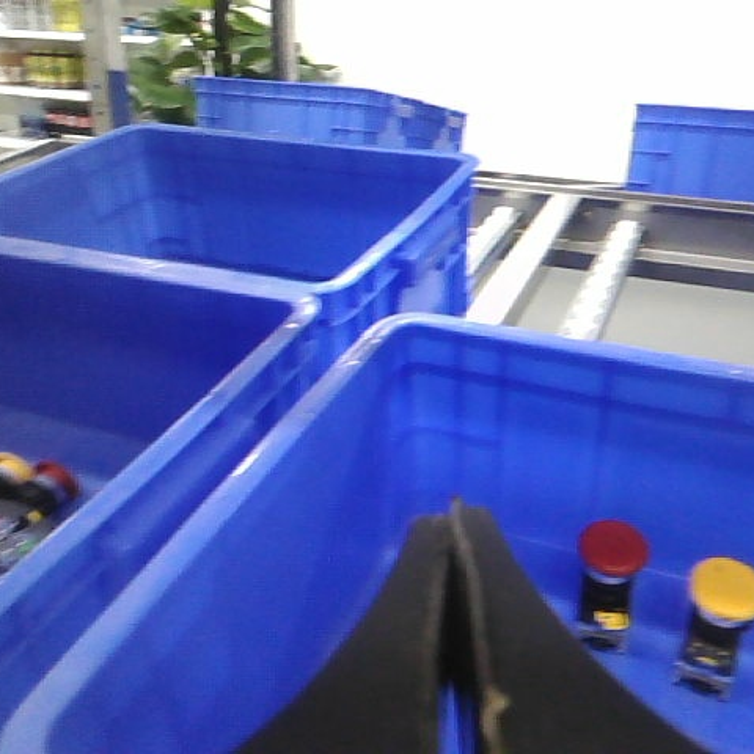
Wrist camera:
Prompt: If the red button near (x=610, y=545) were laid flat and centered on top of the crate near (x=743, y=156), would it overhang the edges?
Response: No.

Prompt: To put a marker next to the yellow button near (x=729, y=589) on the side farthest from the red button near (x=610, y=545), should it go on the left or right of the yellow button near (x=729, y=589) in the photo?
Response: Right.

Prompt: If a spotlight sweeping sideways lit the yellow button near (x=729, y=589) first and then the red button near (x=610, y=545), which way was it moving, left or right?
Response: Left.

